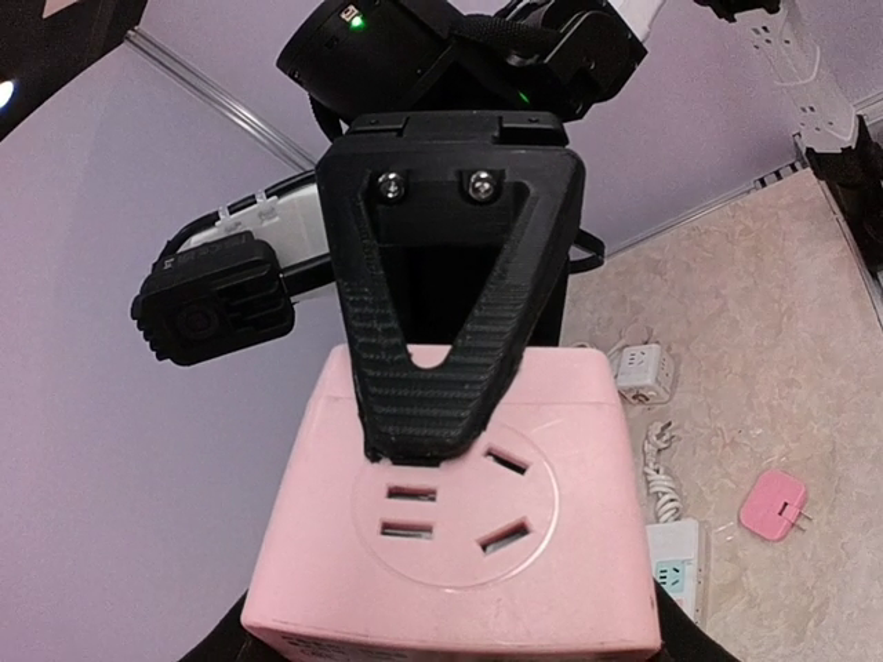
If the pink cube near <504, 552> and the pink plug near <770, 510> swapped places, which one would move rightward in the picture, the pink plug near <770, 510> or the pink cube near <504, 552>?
The pink cube
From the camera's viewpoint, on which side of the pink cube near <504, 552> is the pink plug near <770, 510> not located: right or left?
Left
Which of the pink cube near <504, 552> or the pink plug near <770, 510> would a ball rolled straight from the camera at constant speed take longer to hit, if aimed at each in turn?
The pink plug
